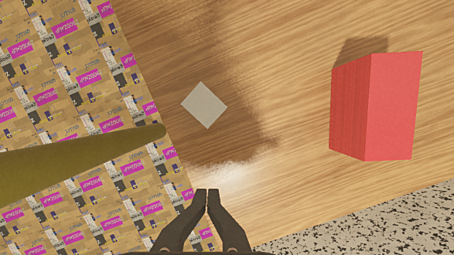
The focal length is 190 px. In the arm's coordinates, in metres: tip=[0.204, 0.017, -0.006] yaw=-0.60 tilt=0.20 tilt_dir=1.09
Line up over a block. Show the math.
Block: at (203, 105)
Going straight down, the gripper lands at: (212, 168)
Error right in the picture ≈ -0.008 m
Error up in the picture ≈ 0.078 m
Picture right, in the arm's axes = (cos(yaw), sin(yaw)) = (cos(-0.60), sin(-0.60)) = (0.825, -0.565)
Picture up, in the arm's axes = (-sin(yaw), cos(yaw)) = (0.565, 0.825)
Move = error right · picture right + error up · picture up = -0.008 · (0.825, -0.565) + 0.078 · (0.565, 0.825) = (0.037, 0.069) m
Goal = tip + move = (0.204, 0.017) + (0.037, 0.069) = (0.241, 0.086) m
Length of the move = √(0.037² + 0.069²) = 0.078 m
Lined up already (within 0.02 m)? 0.078 ≥ 0.02, so no
